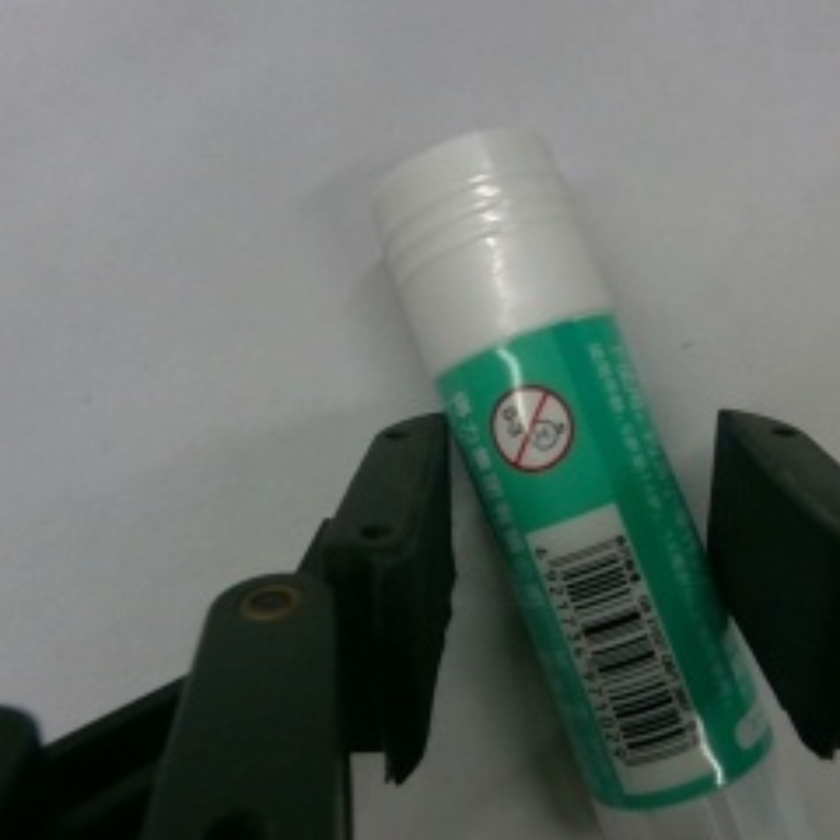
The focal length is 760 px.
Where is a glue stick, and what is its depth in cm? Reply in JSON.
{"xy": [502, 292], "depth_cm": 8.9}
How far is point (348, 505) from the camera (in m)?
0.073
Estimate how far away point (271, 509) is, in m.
0.108
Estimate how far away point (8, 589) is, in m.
0.103
